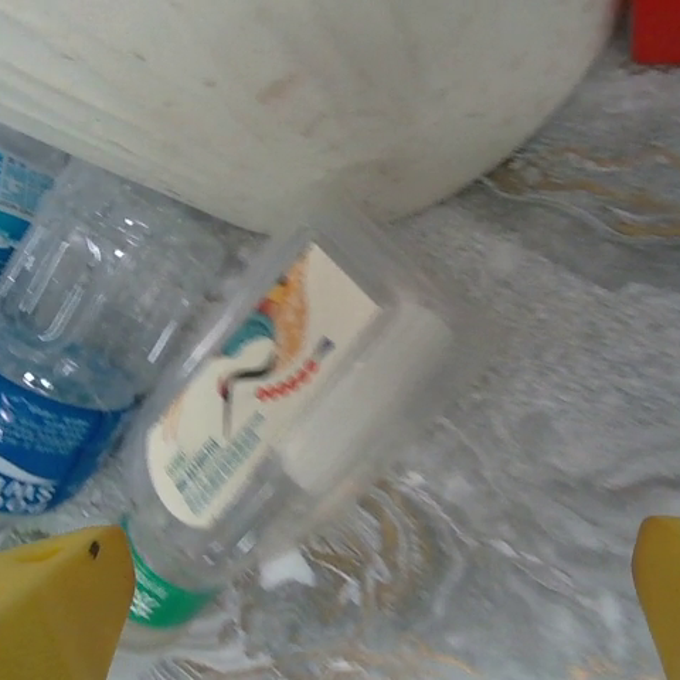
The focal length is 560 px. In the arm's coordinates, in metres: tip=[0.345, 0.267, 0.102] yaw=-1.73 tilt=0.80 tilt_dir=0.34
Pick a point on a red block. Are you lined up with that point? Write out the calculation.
Red block: at (673, 31)
Going straight down, the gripper lands at: (503, 516)
Error right in the image ≈ 0.062 m
Error up in the image ≈ 0.130 m
Image right, in the arm's axes = (cos(yaw), sin(yaw)) = (cos(-1.73), sin(-1.73)) = (-0.159, -0.987)
Image up, in the arm's axes = (-sin(yaw), cos(yaw)) = (0.987, -0.159)
Move = error right * image right + error up * image up = 0.062 * (-0.159, -0.987) + 0.130 * (0.987, -0.159) = (0.118, -0.082) m
New position = tip + move = (0.345, 0.267) + (0.118, -0.082) = (0.463, 0.185) m
Length of the move = sqrt(0.118^2 + (-0.082)^2) = 0.144 m
Lined up (within 0.02 m)? 0.144 >= 0.02, so no
